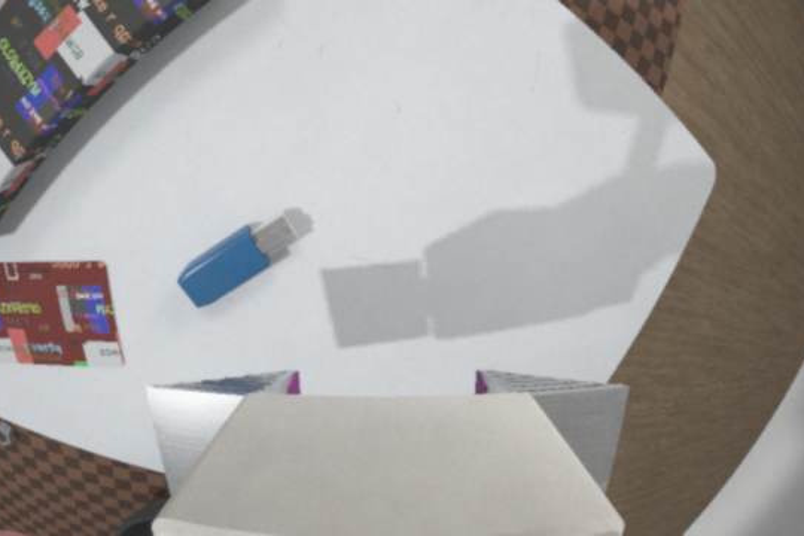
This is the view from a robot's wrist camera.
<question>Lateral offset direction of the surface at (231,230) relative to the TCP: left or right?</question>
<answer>Left, judging by the image.</answer>
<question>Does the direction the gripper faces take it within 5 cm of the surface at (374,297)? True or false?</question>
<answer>true</answer>
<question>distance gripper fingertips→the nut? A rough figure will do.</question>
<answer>Around 22 cm, I'd say.</answer>
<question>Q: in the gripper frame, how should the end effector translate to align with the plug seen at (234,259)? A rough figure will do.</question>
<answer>Go 6 cm left and 5 cm up.</answer>
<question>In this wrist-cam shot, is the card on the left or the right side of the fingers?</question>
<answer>Easy: left.</answer>
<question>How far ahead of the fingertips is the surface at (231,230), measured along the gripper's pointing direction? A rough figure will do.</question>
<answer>About 3 cm along the axis.</answer>
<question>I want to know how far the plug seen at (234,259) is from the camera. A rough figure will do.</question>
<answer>Close to 16 cm.</answer>
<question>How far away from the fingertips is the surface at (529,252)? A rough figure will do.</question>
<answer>Estimated at 11 cm.</answer>
